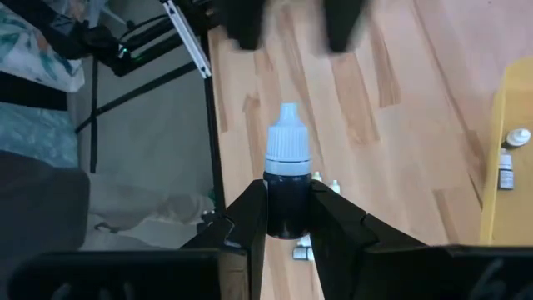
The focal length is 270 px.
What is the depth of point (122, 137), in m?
1.95
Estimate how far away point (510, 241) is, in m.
0.31
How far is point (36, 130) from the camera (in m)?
1.91
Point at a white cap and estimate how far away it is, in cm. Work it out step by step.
Location: (287, 157)
Edge pixels: (288, 103), (288, 175)
Span in the image = 175 − 103 = 72 px
Real span ≈ 2.5 cm
Distance from the camera = focal length × real span / span in the image = 270 × 2.5 / 72 = 9.4 cm
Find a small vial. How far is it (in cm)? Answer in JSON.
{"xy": [505, 176], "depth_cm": 30.3}
